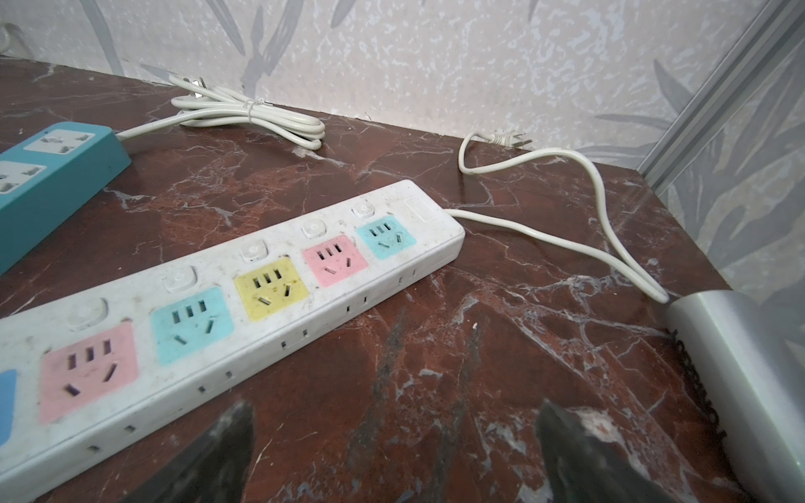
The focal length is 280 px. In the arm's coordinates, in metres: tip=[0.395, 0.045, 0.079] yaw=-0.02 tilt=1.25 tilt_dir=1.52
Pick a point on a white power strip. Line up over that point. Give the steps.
White power strip: pixel (121, 355)
Going straight down, the gripper lands at: (374, 463)
Offset right in the image ≈ -0.127 m
Offset up in the image ≈ 0.034 m
Image right, in the arm's axes = (cos(yaw), sin(yaw)) = (cos(-0.02), sin(-0.02)) = (1.000, -0.020)
Image up, in the arm's axes = (-sin(yaw), cos(yaw)) = (0.020, 1.000)
Move = offset right × image right + offset up × image up = -0.127 × (1.000, -0.020) + 0.034 × (0.020, 1.000) = (-0.126, 0.037) m
Goal = tip + move = (0.395, 0.045) + (-0.126, 0.037) = (0.269, 0.082) m
Length of the move = √((-0.126)² + 0.037²) = 0.131 m
Already lined up (within 0.02 m)? 0.131 ≥ 0.02, so no
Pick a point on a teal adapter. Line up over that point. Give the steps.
Teal adapter: pixel (65, 163)
Going straight down, the gripper lands at: (374, 463)
Offset right in the image ≈ -0.248 m
Offset up in the image ≈ 0.172 m
Image right, in the arm's axes = (cos(yaw), sin(yaw)) = (cos(-0.02), sin(-0.02)) = (1.000, -0.020)
Image up, in the arm's axes = (-sin(yaw), cos(yaw)) = (0.020, 1.000)
Move = offset right × image right + offset up × image up = -0.248 × (1.000, -0.020) + 0.172 × (0.020, 1.000) = (-0.245, 0.177) m
Goal = tip + move = (0.395, 0.045) + (-0.245, 0.177) = (0.150, 0.222) m
Length of the move = √((-0.245)² + 0.177²) = 0.302 m
Already lined up (within 0.02 m)? 0.302 ≥ 0.02, so no
